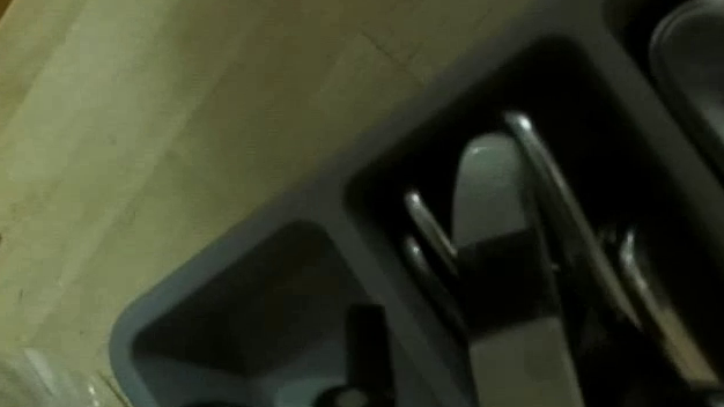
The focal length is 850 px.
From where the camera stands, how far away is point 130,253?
0.811 ft

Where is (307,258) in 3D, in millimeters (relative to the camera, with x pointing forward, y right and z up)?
(224, -15, -15)

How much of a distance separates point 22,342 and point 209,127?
0.093 metres

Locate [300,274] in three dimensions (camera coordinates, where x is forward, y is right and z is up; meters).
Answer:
(0.230, -0.017, -0.020)

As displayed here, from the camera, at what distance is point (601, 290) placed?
17.4cm

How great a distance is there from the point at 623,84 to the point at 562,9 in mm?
19

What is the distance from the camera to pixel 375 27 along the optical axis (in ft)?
0.736

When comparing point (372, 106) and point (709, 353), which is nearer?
point (709, 353)

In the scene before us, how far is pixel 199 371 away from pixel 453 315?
71 mm

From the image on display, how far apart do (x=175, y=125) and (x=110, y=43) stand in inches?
1.21

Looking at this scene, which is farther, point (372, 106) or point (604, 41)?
point (372, 106)

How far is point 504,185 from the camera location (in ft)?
0.539

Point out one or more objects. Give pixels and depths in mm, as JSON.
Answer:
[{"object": "cutlery tray", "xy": [239, 315], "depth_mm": 232}]

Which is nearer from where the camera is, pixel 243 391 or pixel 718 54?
pixel 718 54

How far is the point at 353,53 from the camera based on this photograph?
22.6 centimetres

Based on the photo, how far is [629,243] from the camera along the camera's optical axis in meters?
0.175

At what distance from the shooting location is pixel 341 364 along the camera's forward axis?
230 mm

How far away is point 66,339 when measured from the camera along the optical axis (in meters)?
0.255
